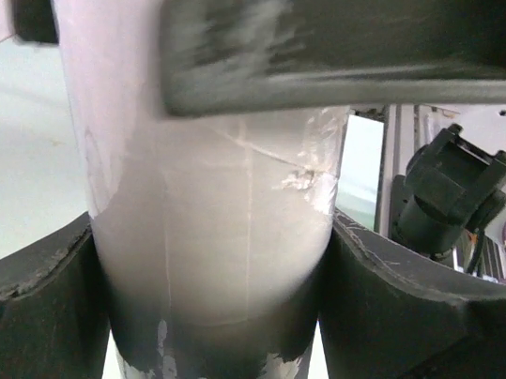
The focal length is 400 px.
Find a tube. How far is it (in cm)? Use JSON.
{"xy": [212, 187], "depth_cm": 7.3}
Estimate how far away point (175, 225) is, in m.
0.08
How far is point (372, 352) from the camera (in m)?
0.08
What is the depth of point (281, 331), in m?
0.10
